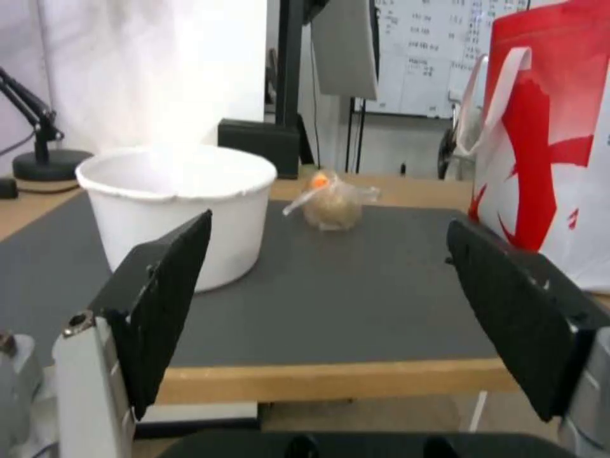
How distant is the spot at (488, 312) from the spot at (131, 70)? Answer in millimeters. 911 mm
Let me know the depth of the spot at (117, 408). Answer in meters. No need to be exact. 0.07 m
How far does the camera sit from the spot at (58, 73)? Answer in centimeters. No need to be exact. 77 cm
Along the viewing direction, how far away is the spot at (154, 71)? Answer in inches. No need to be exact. 31 in
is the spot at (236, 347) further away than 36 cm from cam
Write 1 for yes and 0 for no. 0
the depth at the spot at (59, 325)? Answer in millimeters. 283 mm
